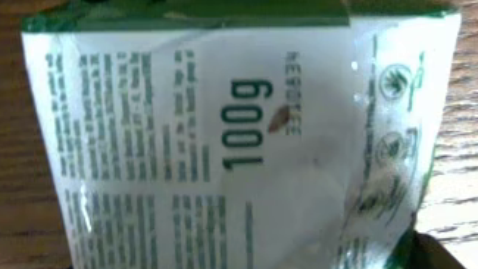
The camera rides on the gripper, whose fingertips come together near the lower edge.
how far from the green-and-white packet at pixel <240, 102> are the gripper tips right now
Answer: about 50 millimeters
